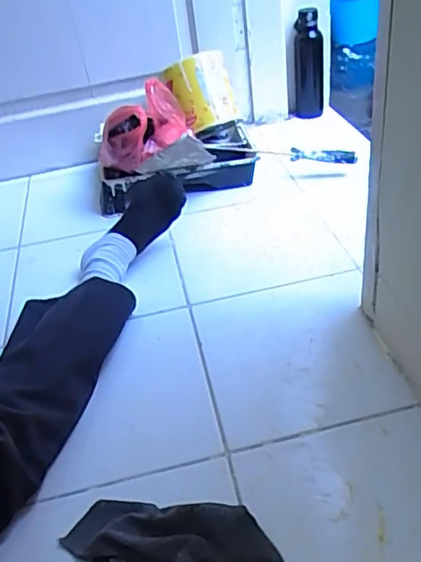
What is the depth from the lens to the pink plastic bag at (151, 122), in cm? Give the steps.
Opposite edges: (99, 162), (175, 97)
Real span parallel to the image plane ≈ 19.7 cm
Span in the image = √((175 - 99)² + (162 - 97)²) = 100 px
Focal length ≈ 550 px
Distance from the camera = focal length · real span / span in the image = 550 · 19.7 / 100 = 108.3 cm
